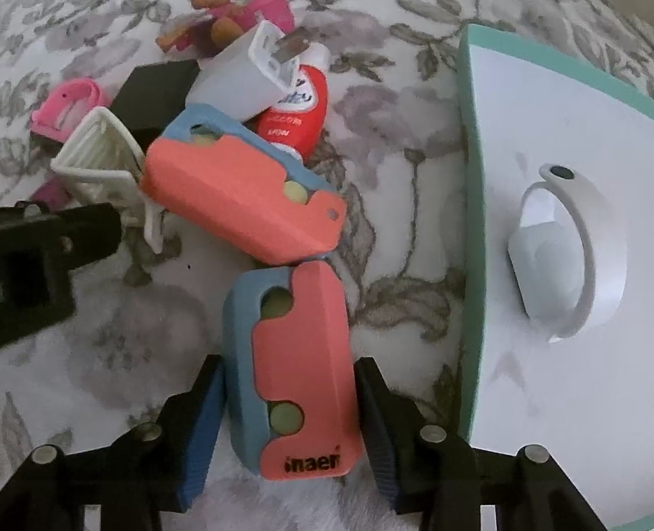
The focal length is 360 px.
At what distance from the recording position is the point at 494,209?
0.141 metres

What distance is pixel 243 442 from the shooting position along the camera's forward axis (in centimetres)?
9.9

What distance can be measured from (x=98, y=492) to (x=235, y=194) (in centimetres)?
8.7

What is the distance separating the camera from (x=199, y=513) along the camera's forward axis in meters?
0.107

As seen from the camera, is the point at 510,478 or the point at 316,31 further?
the point at 316,31

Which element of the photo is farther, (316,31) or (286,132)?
(316,31)

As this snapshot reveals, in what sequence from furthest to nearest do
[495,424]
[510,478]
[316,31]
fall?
[316,31] → [495,424] → [510,478]

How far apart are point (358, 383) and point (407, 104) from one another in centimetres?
13.1

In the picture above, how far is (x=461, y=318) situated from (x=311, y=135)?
0.305 feet

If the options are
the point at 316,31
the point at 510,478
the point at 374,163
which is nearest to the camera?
the point at 510,478

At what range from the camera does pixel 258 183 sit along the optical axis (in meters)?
0.106

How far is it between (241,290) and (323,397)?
0.139 ft

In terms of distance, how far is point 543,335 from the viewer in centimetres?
12.4

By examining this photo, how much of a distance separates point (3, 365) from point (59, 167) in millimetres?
113

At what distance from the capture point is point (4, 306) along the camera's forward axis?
1.66 inches

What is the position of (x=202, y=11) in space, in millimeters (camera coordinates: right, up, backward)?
(-79, 174, -190)

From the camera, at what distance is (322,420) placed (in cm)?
10.0

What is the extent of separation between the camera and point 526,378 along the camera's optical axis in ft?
0.396

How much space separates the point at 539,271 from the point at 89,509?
208mm

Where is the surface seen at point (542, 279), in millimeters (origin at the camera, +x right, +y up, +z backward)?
(85, -5, -123)

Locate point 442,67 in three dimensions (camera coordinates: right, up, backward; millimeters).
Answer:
(66, 108, -169)

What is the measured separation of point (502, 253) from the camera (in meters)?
0.135

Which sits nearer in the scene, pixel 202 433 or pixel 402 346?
pixel 202 433
